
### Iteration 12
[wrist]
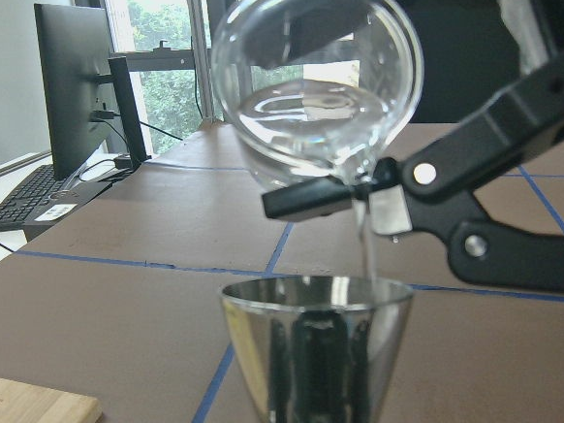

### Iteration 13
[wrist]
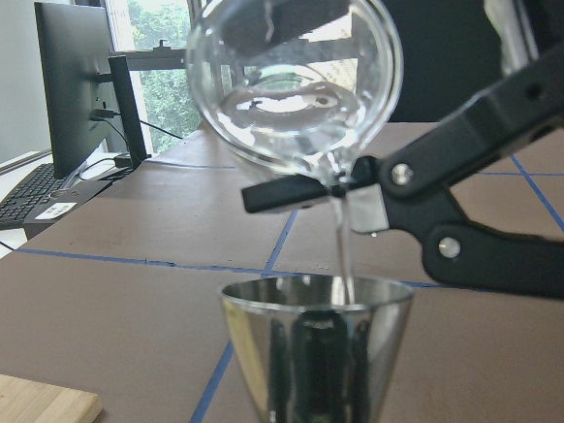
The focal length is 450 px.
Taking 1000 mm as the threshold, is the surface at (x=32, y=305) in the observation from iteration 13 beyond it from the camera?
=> no
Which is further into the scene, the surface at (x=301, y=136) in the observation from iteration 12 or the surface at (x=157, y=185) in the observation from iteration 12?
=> surface at (x=157, y=185) in the observation from iteration 12
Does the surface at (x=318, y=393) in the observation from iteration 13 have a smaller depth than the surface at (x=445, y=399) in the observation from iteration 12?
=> yes
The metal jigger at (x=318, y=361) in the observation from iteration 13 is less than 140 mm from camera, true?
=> no
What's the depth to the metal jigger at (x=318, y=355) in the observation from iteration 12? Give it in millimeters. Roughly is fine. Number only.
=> 186
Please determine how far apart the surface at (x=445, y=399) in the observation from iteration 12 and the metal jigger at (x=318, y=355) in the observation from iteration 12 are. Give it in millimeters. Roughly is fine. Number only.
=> 265
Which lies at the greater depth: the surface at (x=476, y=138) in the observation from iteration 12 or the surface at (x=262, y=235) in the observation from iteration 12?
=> surface at (x=262, y=235) in the observation from iteration 12
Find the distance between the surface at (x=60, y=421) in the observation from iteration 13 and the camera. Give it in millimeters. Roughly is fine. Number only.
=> 367
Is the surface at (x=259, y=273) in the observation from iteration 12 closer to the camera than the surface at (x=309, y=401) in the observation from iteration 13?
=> no
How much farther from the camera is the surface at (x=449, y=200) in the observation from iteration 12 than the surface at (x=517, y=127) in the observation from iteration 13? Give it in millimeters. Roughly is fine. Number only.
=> 34
